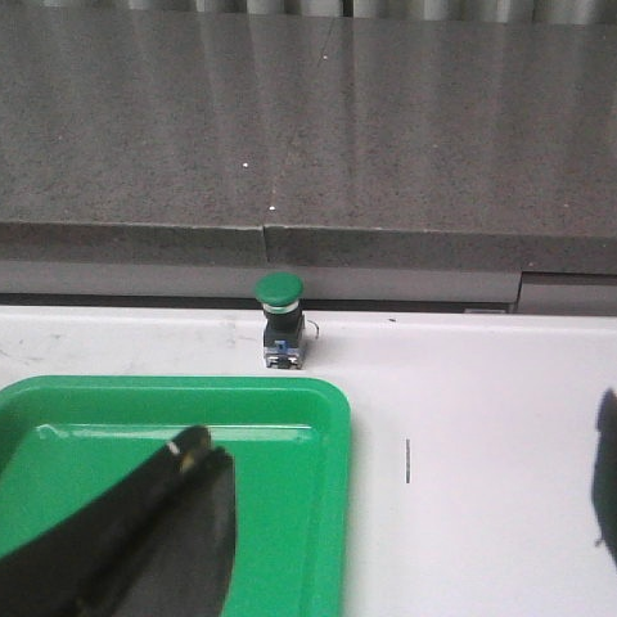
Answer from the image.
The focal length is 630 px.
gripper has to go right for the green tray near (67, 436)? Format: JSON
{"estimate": false}
